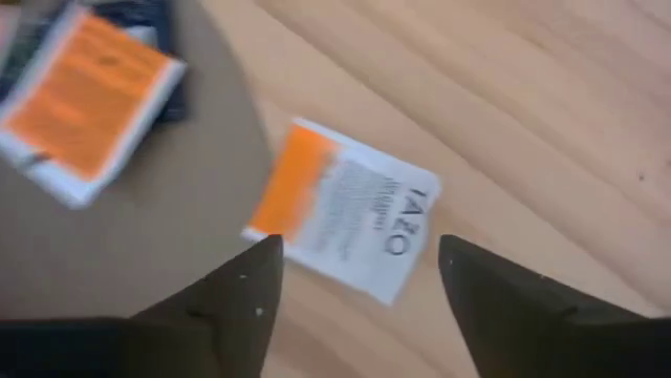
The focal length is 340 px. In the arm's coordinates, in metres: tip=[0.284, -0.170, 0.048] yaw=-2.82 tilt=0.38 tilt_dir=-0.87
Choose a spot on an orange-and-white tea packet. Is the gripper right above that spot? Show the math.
Orange-and-white tea packet: at (344, 210)
Where the gripper would land: (371, 227)
Error right in the picture ≈ -0.013 m
Error up in the picture ≈ 0.008 m
Picture right, in the arm's axes = (cos(yaw), sin(yaw)) = (cos(-2.82), sin(-2.82)) = (-0.949, -0.316)
Picture up, in the arm's axes = (-sin(yaw), cos(yaw)) = (0.316, -0.949)
Move = error right × picture right + error up × picture up = -0.013 × (-0.949, -0.316) + 0.008 × (0.316, -0.949) = (0.015, -0.003) m
New position = tip + move = (0.284, -0.170) + (0.015, -0.003) = (0.299, -0.173) m
Length of the move = √(0.015² + (-0.003)²) = 0.015 m
Lined up (within 0.02 m)? 0.015 < 0.02, so yes
